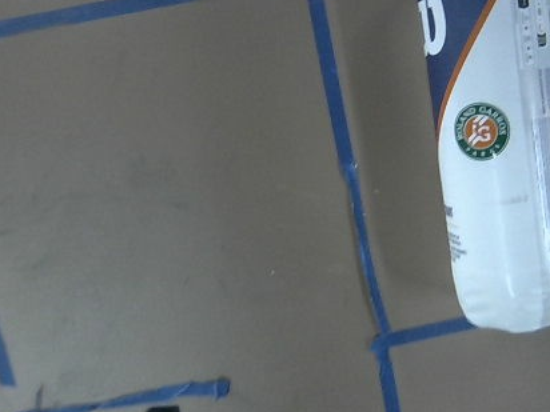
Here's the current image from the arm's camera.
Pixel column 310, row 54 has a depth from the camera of 38.1 centimeters.
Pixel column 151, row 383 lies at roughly 41.0 centimeters from the camera.
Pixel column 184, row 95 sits 38.4 centimeters from the camera.
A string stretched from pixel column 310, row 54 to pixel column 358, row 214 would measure 10.5 centimeters.
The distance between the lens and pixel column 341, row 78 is 38.3 centimeters.
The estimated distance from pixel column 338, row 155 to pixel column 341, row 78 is 4.8 centimeters.
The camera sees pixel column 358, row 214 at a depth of 39.5 centimeters.
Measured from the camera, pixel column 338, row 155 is 39.0 centimeters away.
